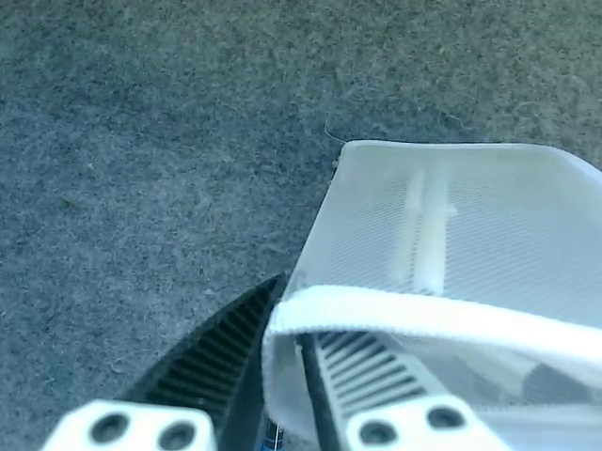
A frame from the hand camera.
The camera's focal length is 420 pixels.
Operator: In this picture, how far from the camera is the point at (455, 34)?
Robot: Around 27.8 cm
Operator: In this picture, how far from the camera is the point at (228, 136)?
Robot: Around 26.9 cm
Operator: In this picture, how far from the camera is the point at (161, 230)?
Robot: Around 26.5 cm
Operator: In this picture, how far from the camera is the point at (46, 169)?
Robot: Around 26.4 cm
